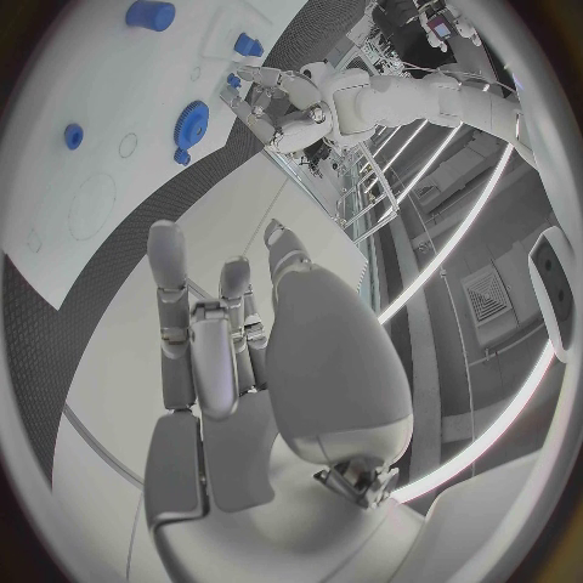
**which one closer to camera, pixel column 184, row 150 or pixel column 211, row 174? Answer in a sentence.**
When pixel column 184, row 150 and pixel column 211, row 174 are compared by distance to the camera, the closer is pixel column 184, row 150.

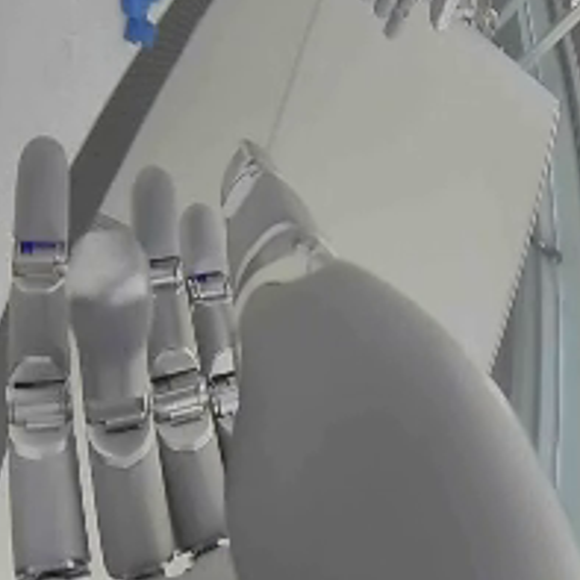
**which one closer to camera, pixel column 537, row 322 or pixel column 510, row 139? Answer in a sentence.**
When pixel column 537, row 322 and pixel column 510, row 139 are compared by distance to the camera, the closer is pixel column 510, row 139.

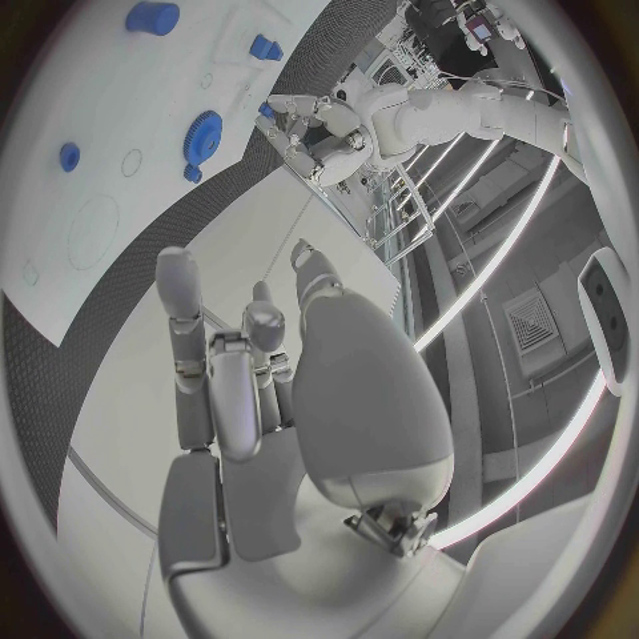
**which one closer to camera, pixel column 233, row 191 or pixel column 285, row 183? Answer in a sentence.**
When pixel column 233, row 191 and pixel column 285, row 183 are compared by distance to the camera, the closer is pixel column 233, row 191.

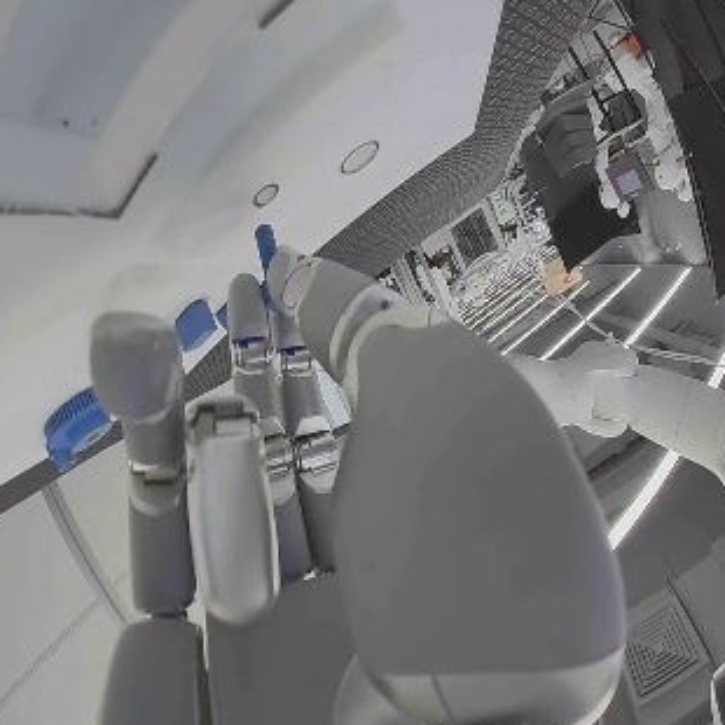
**which one closer to camera, pixel column 132, row 242 or pixel column 487, row 174? Answer in a sentence.**
When pixel column 132, row 242 and pixel column 487, row 174 are compared by distance to the camera, the closer is pixel column 132, row 242.

